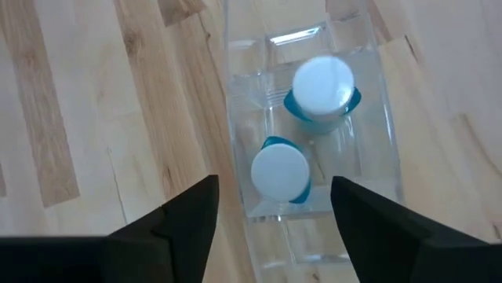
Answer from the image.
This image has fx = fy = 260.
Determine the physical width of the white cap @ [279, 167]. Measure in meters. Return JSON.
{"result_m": 0.022}
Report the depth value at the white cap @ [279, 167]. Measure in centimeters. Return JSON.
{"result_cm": 9.7}
